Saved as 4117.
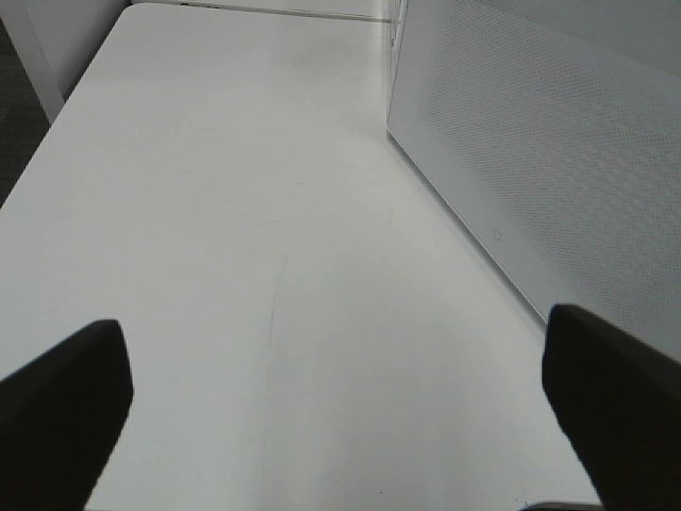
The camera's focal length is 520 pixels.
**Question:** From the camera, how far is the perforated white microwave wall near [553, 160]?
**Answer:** 354 millimeters.

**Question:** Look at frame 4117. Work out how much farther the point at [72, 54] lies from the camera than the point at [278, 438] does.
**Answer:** 264 millimeters.

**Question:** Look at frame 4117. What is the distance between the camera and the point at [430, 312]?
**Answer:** 423 millimeters.

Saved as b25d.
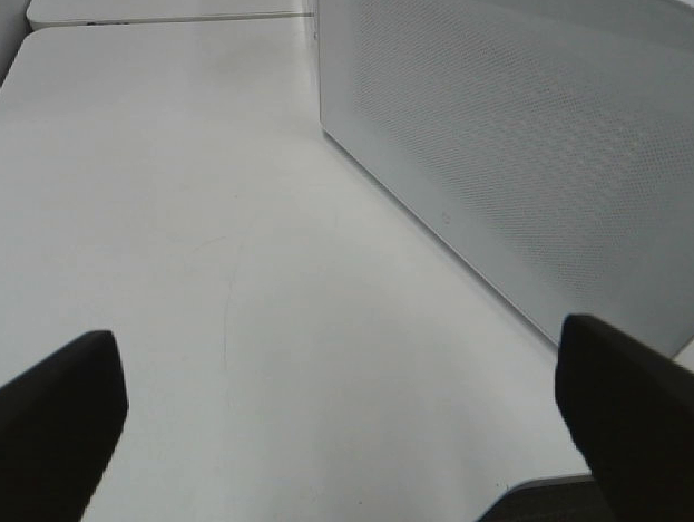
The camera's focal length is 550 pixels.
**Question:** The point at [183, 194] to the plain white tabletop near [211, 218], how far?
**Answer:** 40 millimeters.

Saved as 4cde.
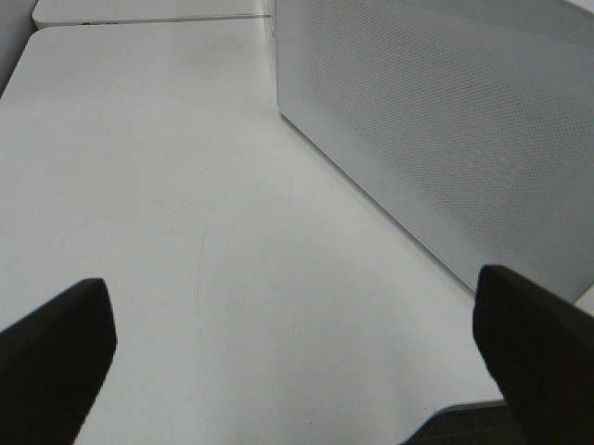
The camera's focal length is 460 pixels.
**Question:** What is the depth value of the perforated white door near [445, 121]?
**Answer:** 329 millimeters.

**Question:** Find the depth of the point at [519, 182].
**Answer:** 299 millimeters.

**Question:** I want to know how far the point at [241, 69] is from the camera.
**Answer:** 609 millimeters.

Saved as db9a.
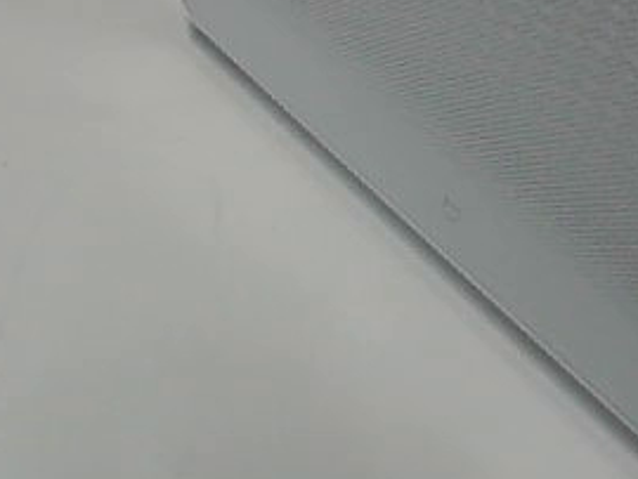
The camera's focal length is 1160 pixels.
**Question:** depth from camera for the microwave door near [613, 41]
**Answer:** 336 millimeters.

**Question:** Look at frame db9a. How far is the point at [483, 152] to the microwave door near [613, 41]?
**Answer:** 80 millimeters.

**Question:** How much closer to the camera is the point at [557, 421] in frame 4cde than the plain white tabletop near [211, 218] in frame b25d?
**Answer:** 387 millimeters.

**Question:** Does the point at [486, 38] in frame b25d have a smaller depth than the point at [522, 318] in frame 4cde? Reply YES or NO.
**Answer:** NO.

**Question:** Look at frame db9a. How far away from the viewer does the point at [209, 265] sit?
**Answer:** 458 millimeters.

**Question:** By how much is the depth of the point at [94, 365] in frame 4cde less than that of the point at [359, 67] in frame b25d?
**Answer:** 327 millimeters.

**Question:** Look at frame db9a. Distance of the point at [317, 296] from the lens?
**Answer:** 451 millimeters.

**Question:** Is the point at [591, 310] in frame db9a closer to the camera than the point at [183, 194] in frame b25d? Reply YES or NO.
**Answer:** YES.

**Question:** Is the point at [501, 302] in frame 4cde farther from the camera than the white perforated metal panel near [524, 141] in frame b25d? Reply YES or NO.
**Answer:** NO.

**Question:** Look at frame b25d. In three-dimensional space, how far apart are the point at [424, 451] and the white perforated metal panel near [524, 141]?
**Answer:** 203 millimeters.

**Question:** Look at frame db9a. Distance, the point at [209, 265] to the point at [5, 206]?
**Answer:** 89 millimeters.

